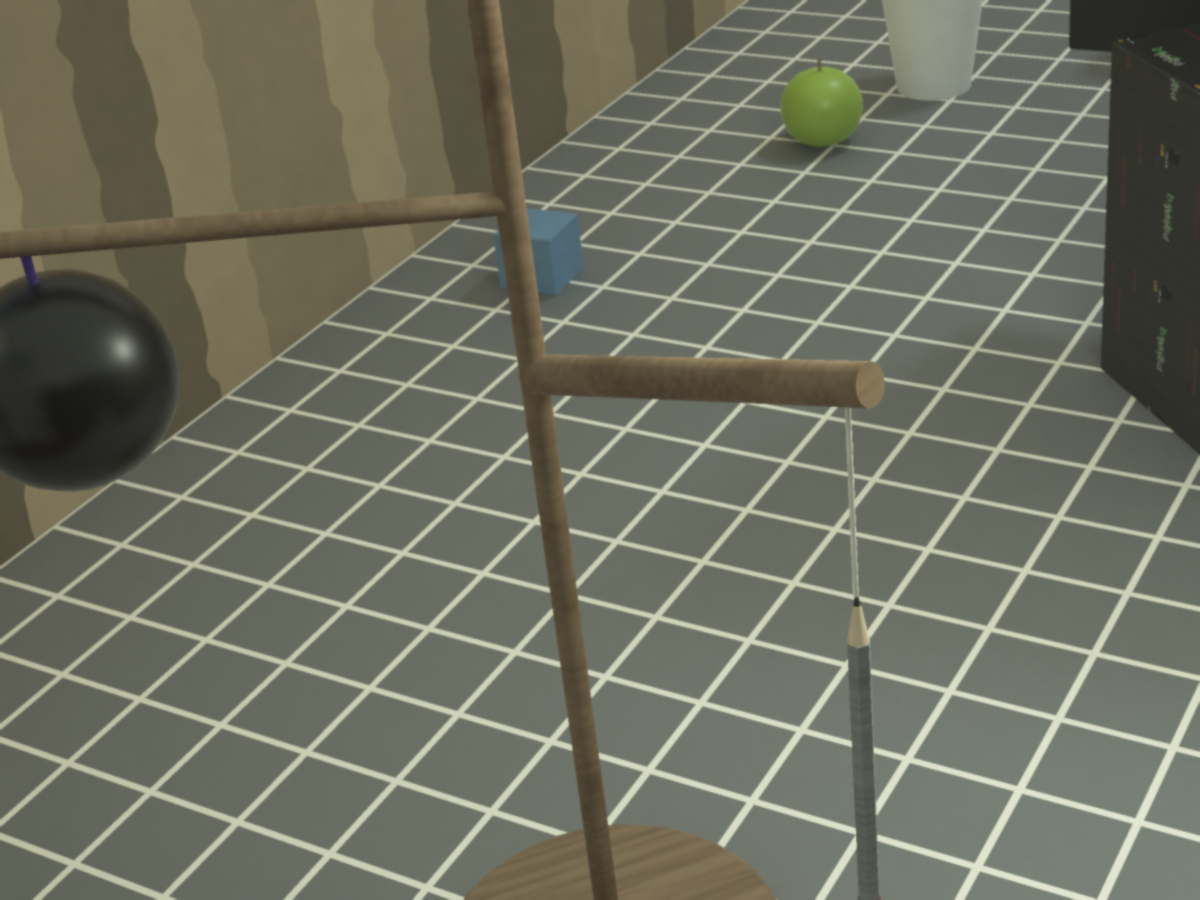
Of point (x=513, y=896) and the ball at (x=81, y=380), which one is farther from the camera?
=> Point (x=513, y=896), I'd say.
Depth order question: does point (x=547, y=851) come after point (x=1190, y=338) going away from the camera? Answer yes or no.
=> no
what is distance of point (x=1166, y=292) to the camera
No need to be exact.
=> Point (x=1166, y=292) sits about 105 cm away.
